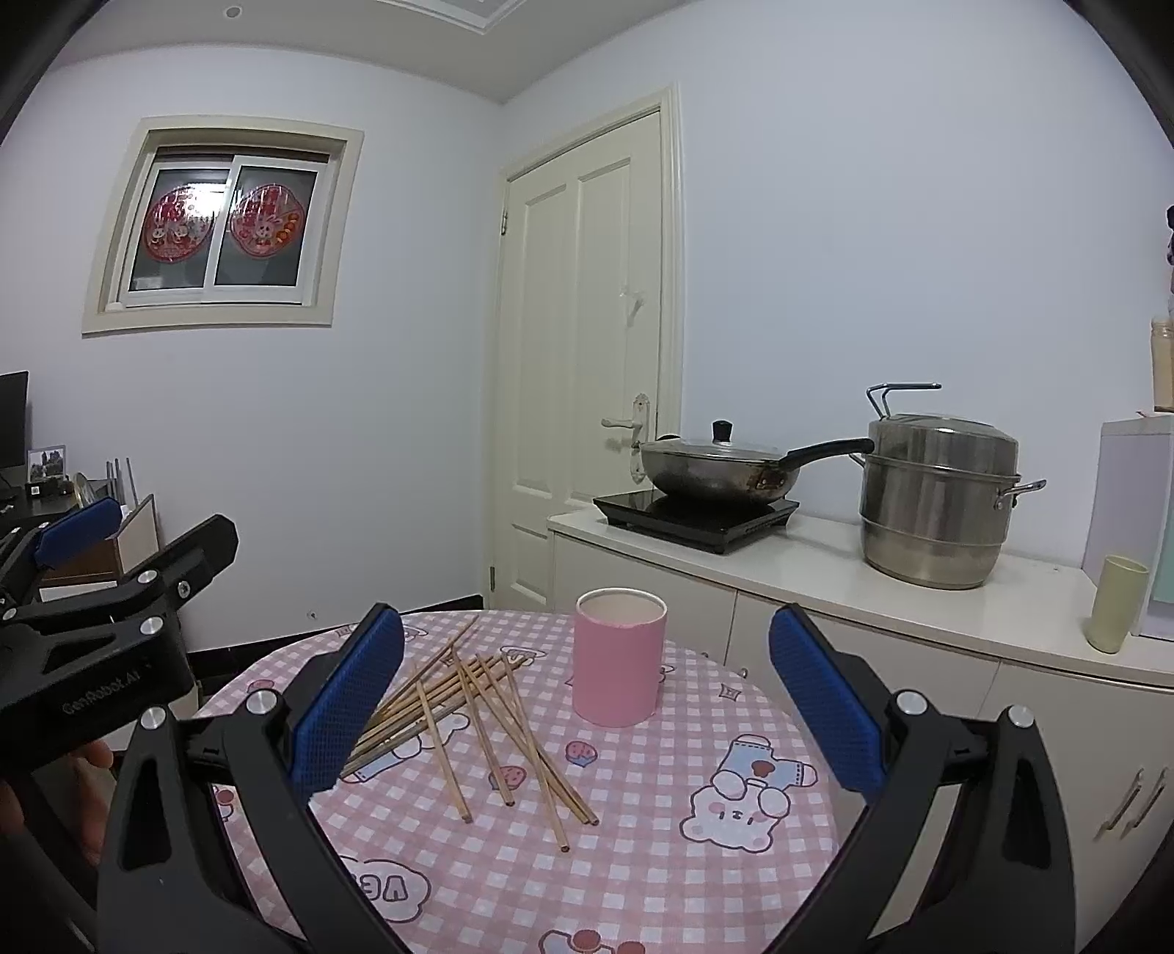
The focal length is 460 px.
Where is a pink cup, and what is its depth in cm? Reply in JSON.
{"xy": [621, 657], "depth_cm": 35.0}
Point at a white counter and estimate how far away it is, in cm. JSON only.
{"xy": [808, 580], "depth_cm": 55.3}
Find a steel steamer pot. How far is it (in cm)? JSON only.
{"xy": [936, 507], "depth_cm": 47.8}
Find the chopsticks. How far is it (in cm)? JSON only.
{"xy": [478, 720], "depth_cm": 35.1}
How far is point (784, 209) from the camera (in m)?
0.901
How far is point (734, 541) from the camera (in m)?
0.730
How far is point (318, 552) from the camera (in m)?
1.477
